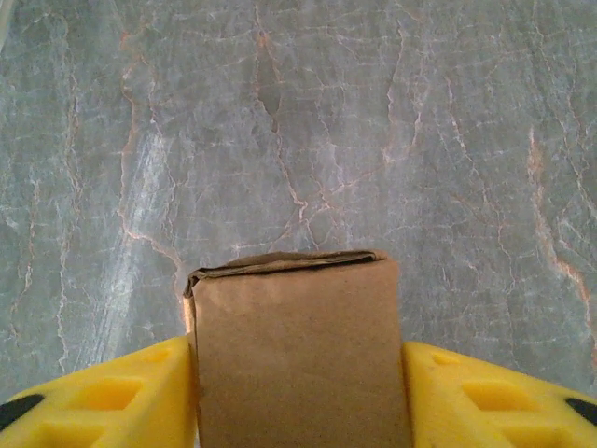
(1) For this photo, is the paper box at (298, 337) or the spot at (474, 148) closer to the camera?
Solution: The paper box at (298, 337).
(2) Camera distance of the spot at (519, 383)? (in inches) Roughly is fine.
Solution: About 3 in.
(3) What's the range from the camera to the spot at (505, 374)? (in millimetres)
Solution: About 72 mm.
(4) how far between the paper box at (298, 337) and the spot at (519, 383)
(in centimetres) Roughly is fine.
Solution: About 5 cm.
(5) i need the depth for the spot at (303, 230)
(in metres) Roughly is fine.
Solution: About 0.25 m.
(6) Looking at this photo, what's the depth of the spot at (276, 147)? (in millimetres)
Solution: About 255 mm.
